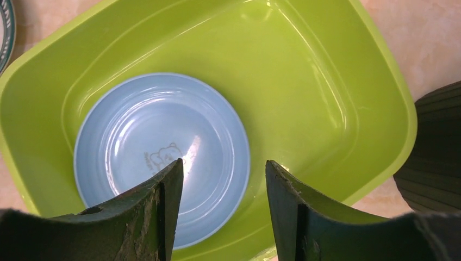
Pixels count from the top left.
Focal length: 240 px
**Given that the lime-green rectangular plastic basin located at (292, 55) won't move, must the blue plate located at (162, 119) go left or right to reach it?
Options: left | right**
right

**The lime-green rectangular plastic basin located at (292, 55) remains still. In the picture, must the blue plate located at (162, 119) travel down or up to get to it?
Options: down | up**
up

